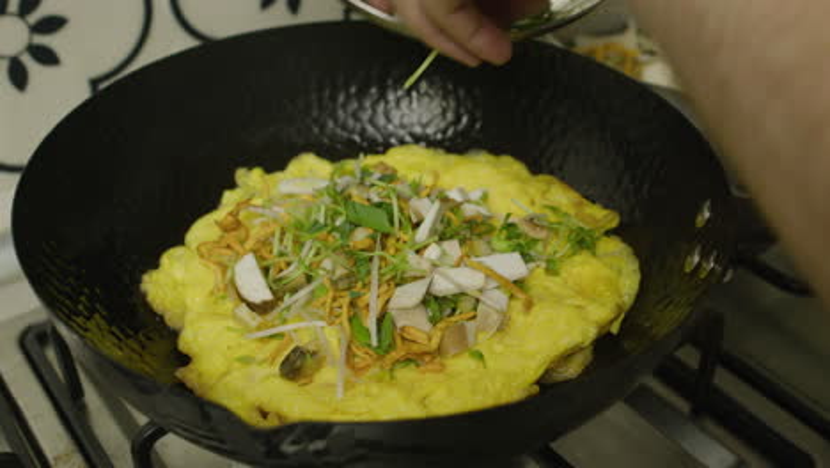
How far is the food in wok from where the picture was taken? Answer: 60.3 cm
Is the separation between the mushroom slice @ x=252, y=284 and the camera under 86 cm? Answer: yes
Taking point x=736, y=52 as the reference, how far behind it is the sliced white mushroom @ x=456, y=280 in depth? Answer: 22.6 cm
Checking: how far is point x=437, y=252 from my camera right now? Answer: 61.5 cm
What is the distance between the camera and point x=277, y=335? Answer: 59.8 cm
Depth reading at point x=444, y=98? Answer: 72.8 cm
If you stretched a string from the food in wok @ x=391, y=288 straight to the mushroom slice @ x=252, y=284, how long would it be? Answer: 7.3 cm
